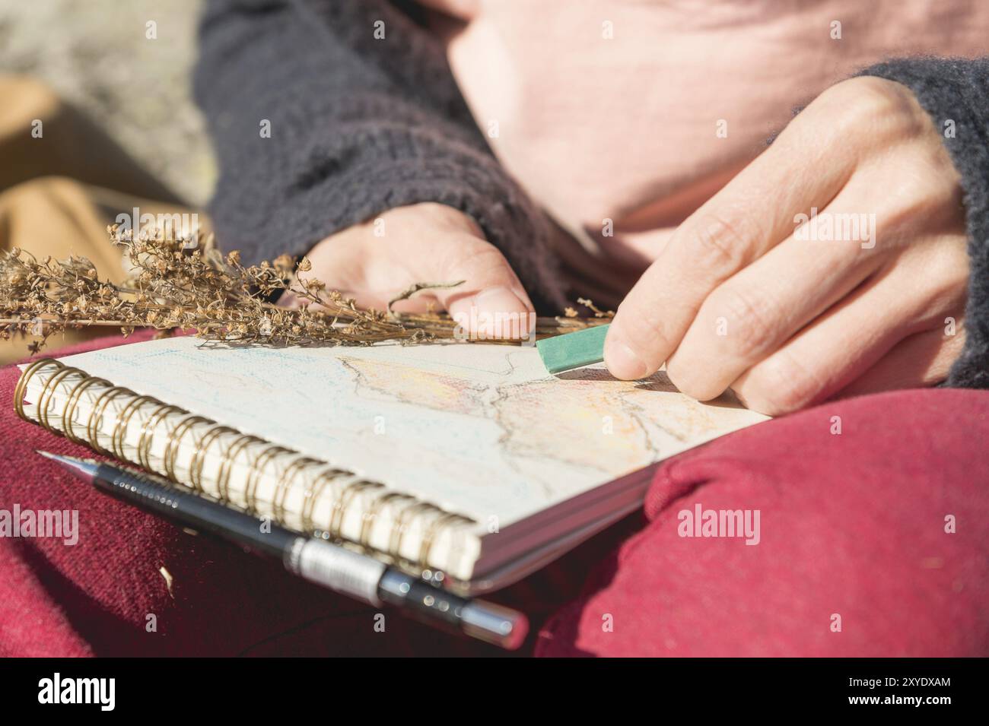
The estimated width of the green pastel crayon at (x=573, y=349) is 1.1 centimetres.
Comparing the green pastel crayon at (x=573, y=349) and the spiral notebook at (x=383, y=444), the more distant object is the green pastel crayon.
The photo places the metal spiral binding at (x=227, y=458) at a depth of 36.6 centimetres.
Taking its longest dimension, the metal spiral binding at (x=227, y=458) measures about 12.5 centimetres.
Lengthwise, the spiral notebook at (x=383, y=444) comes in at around 20.8 centimetres.
